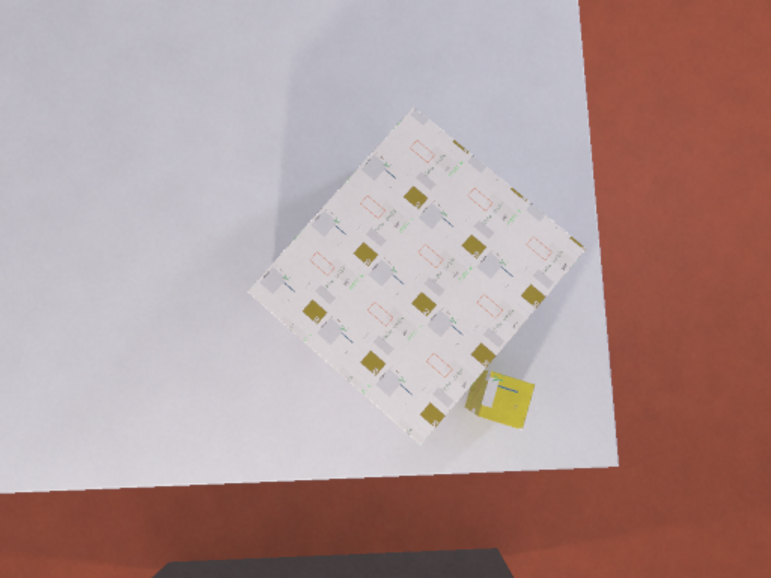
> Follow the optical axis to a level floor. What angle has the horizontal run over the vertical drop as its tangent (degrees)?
7
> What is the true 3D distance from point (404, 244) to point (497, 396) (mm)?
146
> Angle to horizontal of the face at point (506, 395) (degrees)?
0
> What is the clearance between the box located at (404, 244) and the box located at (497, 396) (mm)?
4
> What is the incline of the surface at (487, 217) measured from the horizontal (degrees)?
0
